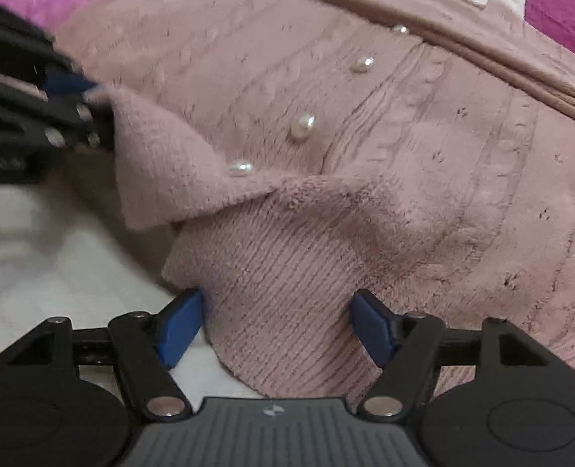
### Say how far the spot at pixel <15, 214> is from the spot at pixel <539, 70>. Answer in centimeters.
36.9 centimeters

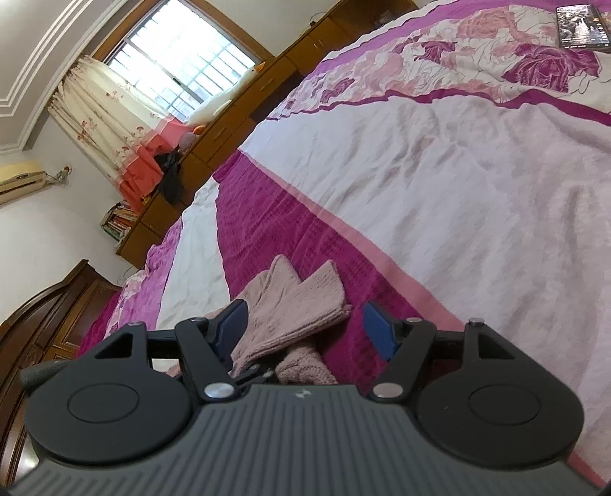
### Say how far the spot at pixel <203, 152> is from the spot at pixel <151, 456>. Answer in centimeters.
242.4 centimeters

